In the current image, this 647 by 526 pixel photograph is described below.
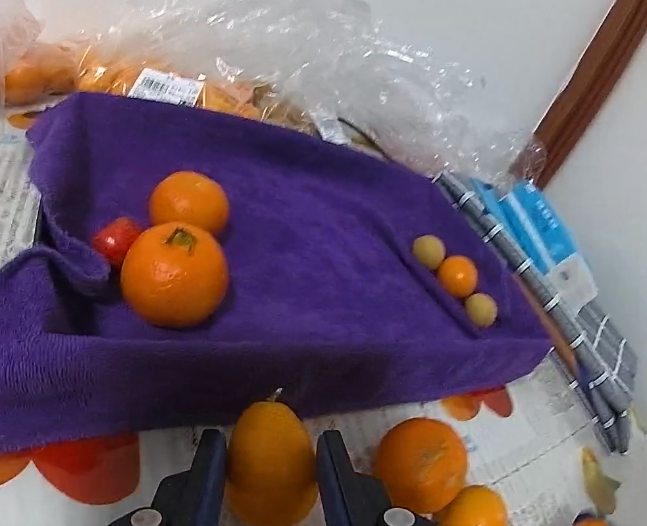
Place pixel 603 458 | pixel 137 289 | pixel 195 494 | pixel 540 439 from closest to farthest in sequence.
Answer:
pixel 195 494 < pixel 137 289 < pixel 540 439 < pixel 603 458

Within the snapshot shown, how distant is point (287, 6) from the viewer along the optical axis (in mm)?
372

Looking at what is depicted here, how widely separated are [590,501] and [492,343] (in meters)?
0.171

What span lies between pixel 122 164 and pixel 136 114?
0.135 ft

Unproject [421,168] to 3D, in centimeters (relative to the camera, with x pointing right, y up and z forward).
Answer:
(11.1, 10.8, 43.9)

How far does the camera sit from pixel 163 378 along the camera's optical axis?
0.373 ft

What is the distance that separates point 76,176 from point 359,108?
32.3 centimetres

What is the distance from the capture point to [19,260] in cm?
10.3

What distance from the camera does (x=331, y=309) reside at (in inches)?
8.57

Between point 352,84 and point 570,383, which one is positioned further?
point 352,84

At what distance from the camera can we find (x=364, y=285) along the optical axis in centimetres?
25.2

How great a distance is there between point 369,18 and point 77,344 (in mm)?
477

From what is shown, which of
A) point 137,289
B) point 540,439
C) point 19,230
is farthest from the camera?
point 540,439

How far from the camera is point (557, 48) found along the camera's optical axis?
55.2 cm

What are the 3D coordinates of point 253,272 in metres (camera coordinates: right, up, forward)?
(-0.036, -0.005, 0.209)

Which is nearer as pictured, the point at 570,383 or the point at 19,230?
the point at 19,230

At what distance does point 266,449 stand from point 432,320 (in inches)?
7.15

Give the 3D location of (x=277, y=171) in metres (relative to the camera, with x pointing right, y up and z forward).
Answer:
(-0.034, 0.072, 0.309)

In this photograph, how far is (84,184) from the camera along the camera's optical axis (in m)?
0.186

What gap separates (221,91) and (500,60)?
46.1 centimetres

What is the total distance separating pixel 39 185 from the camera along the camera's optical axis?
136 mm

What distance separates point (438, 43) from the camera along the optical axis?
1.607ft

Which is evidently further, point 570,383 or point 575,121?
point 575,121
